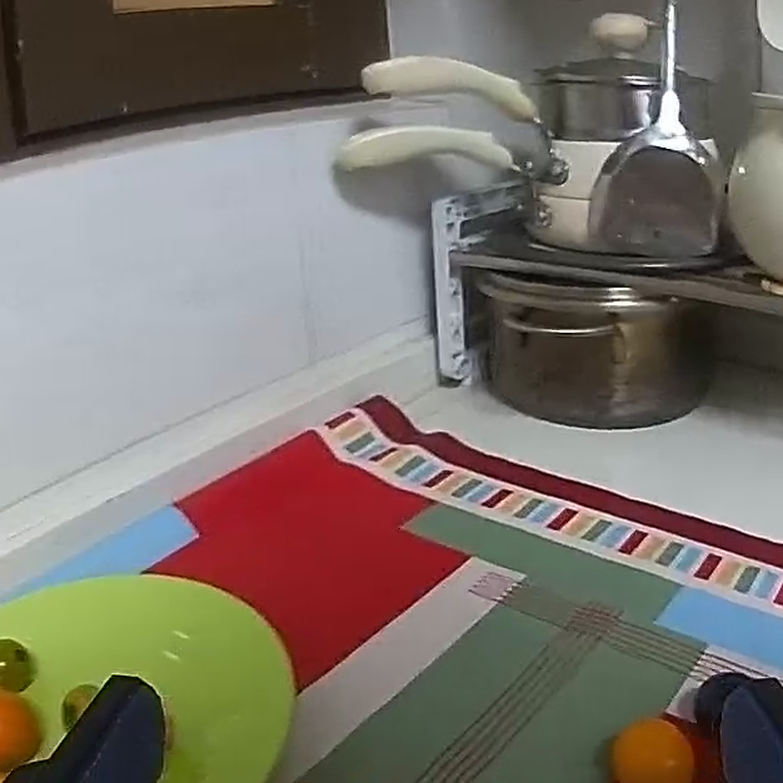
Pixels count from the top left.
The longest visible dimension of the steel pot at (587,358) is 7.0 in.
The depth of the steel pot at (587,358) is 21.7 in.
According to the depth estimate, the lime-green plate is 13.6 in from the camera.
